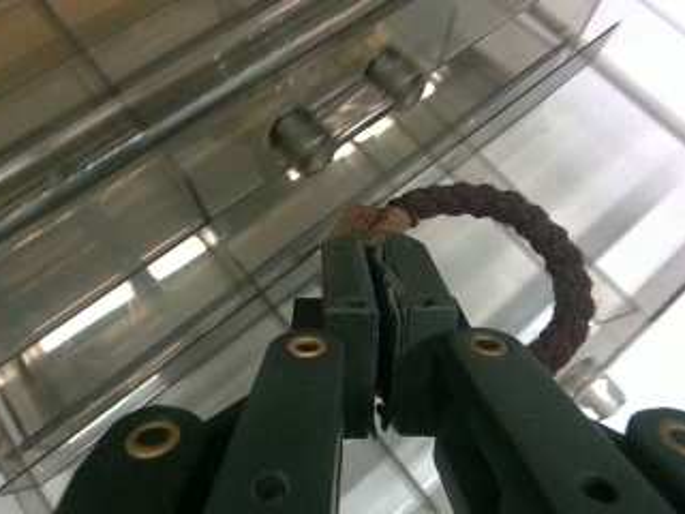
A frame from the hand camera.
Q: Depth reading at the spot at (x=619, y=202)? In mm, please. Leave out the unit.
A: 190
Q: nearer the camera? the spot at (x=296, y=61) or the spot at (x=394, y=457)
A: spot at (x=296, y=61)
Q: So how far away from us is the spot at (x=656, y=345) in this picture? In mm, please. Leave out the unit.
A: 167
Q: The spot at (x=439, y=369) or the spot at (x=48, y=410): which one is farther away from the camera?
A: spot at (x=48, y=410)
